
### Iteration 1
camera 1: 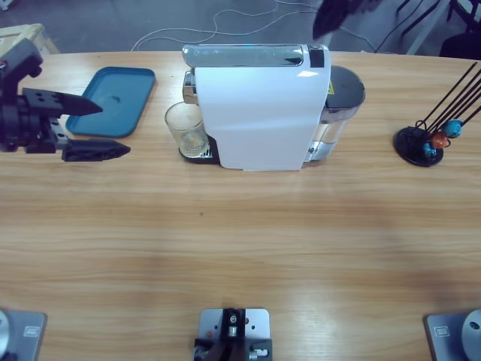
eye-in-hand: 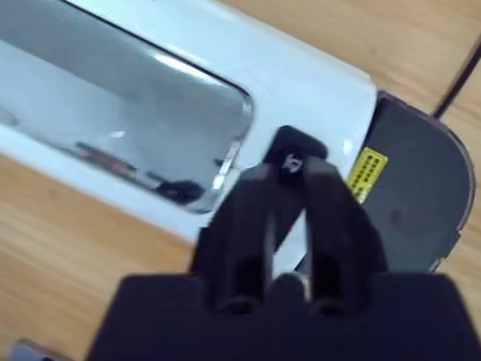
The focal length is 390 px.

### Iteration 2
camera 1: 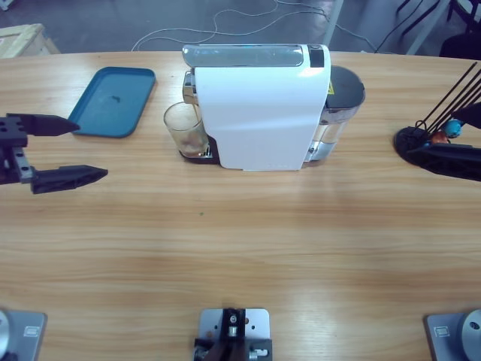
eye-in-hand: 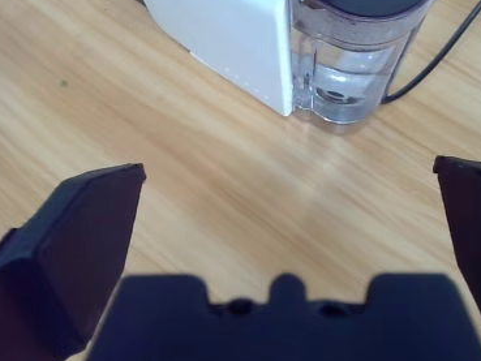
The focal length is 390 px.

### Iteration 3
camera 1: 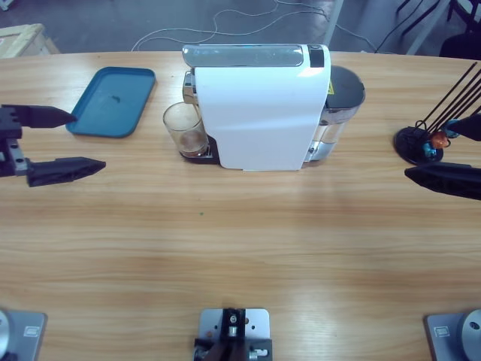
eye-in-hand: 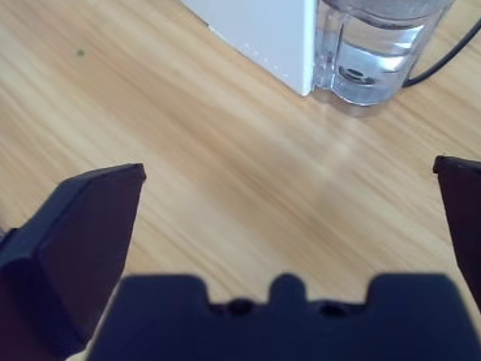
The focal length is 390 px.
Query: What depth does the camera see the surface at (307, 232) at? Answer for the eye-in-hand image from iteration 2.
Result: 340 mm, roughly.
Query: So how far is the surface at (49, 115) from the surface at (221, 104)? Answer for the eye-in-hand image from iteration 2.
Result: About 173 mm apart.
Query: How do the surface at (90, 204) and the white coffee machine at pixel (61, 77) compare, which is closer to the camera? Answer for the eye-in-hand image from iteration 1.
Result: That's the white coffee machine at pixel (61, 77).
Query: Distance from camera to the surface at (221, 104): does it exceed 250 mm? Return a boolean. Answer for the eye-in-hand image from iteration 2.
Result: true
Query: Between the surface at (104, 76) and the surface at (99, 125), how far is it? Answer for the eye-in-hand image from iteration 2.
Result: About 55 mm.
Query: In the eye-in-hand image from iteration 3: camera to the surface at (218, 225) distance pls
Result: The camera is 346 mm from the surface at (218, 225).
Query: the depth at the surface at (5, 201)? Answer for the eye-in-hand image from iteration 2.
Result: Around 392 mm.
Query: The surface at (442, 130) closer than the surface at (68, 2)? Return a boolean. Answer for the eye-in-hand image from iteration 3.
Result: true
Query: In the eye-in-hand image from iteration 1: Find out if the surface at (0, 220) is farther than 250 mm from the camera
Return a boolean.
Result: true
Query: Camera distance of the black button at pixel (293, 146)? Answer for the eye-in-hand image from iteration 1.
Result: Estimated at 134 mm.
